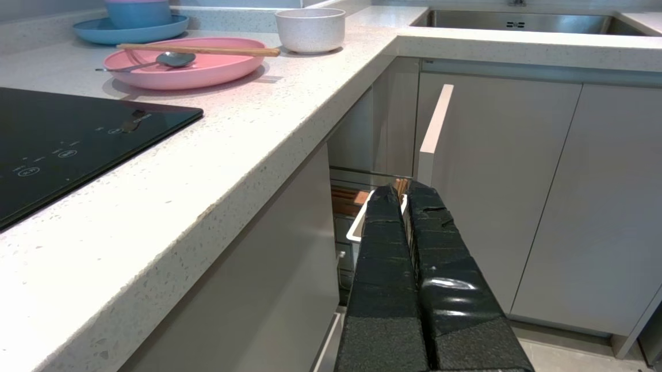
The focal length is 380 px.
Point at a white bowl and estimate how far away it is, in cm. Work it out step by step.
Position in the image: (310, 26)
Opposite edges: (278, 30), (344, 30)
Span in pixels = 344 − 278 = 66 px
Actual span ≈ 10.3 cm
Depth = focal length × actual span ÷ span in pixels = 380 × 10.3 ÷ 66 = 59.3 cm
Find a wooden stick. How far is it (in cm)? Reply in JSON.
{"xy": [182, 48], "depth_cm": 48.1}
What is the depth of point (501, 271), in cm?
99.0
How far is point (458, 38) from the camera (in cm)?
71.2
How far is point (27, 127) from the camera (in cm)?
32.2
